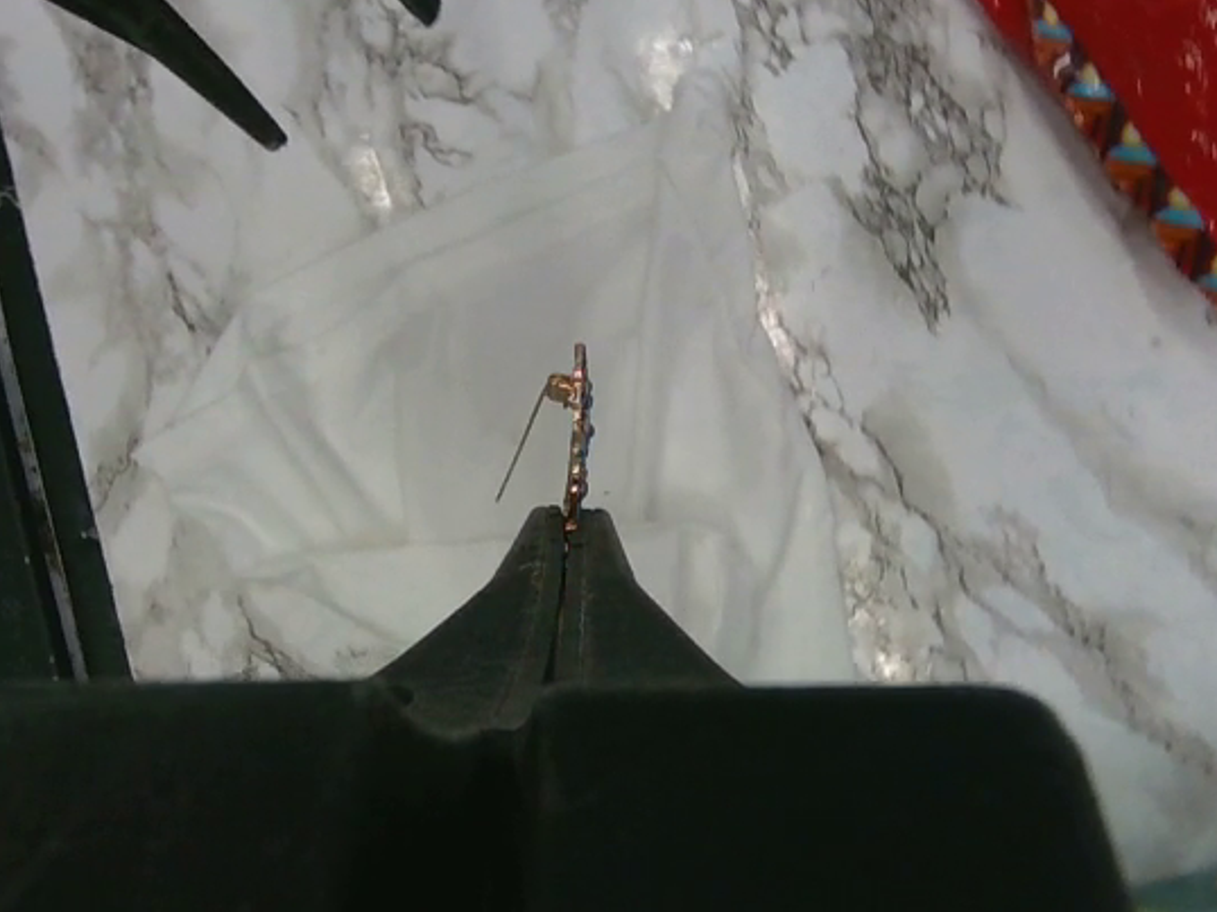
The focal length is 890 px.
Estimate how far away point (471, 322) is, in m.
0.375
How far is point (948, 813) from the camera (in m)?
0.031
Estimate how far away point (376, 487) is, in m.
0.383
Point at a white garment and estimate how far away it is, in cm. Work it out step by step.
Location: (340, 442)
Edges: (216, 534), (782, 380)
Size in pixels = √((782 − 216)² + (534 − 380)²) = 587 px
Physical size ≈ 25.6 cm
Depth = focal length × physical size / size in pixels = 890 × 25.6 / 587 = 38.8 cm
